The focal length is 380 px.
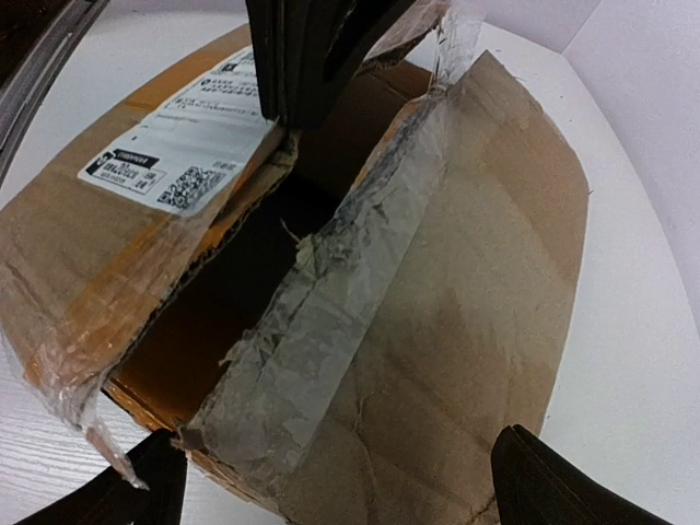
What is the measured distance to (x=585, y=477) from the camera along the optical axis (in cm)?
6.2

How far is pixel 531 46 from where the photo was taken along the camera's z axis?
49.8 centimetres

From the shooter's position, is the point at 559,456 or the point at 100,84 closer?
the point at 559,456

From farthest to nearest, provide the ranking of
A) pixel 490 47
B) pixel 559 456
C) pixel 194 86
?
1. pixel 490 47
2. pixel 194 86
3. pixel 559 456

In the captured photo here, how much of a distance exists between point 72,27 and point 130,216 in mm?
376

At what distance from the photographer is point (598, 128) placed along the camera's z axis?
43.3cm

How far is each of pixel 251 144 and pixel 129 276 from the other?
0.05 meters

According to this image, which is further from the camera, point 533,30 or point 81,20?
point 533,30

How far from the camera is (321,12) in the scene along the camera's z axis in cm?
7.7

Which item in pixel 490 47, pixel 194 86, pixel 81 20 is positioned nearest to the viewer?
pixel 194 86

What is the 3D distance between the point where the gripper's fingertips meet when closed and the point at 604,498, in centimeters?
6.8

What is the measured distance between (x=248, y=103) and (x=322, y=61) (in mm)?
46

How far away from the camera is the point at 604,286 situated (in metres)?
0.29

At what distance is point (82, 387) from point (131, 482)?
2.6 cm

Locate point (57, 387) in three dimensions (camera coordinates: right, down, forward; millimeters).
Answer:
(-61, 27, 62)

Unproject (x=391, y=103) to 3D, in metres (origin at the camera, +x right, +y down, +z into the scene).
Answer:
(0.029, -0.094, 0.206)

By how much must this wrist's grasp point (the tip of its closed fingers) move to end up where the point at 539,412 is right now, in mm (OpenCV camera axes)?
(85, 12, 44)

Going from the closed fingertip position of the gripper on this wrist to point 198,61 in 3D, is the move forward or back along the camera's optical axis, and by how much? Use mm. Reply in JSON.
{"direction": "forward", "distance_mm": 70}

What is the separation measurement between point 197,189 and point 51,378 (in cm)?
6.2

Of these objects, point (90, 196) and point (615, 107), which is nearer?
point (90, 196)

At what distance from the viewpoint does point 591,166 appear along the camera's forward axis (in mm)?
374

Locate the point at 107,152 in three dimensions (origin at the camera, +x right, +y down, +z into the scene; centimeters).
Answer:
(-9.0, -4.2, 12.1)

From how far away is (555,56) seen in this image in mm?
516

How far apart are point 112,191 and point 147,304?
0.168ft

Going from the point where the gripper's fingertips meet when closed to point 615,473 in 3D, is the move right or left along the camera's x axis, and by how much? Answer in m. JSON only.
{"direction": "right", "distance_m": 0.218}

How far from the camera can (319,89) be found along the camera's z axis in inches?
3.82

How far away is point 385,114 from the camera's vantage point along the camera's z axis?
0.671 ft
